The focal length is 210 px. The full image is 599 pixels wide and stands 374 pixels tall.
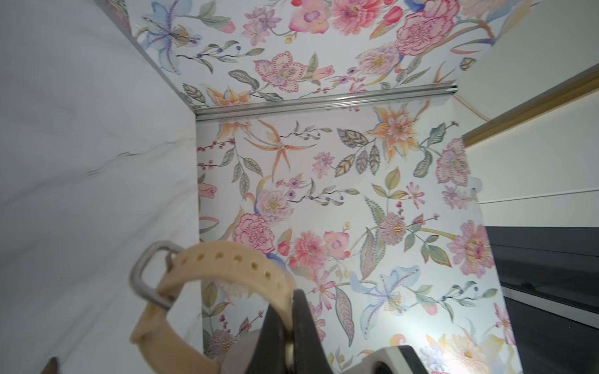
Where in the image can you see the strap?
(224,260)

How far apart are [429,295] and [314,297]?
370 mm

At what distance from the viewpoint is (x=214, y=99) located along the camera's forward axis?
71.4cm

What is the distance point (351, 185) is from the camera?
2.486ft

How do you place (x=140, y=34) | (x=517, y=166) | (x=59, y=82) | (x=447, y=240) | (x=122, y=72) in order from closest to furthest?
(x=59, y=82) < (x=122, y=72) < (x=140, y=34) < (x=447, y=240) < (x=517, y=166)

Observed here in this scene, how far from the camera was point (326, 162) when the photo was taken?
30.23 inches

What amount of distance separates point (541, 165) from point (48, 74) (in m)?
2.359

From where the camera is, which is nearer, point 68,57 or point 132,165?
point 68,57

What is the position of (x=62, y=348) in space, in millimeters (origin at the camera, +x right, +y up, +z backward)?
(-272, -174, -245)

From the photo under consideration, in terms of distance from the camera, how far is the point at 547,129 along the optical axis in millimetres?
1437

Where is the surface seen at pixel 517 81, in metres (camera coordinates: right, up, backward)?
(1.541, 0.699, -1.529)

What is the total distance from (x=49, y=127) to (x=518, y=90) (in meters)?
2.333

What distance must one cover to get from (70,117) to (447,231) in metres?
0.957

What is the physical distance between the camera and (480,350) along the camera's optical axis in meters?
0.687

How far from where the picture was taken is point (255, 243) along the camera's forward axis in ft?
2.328

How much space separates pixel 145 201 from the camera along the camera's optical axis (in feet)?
1.347

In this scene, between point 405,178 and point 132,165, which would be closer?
point 132,165

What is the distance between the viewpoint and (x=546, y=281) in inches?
73.97
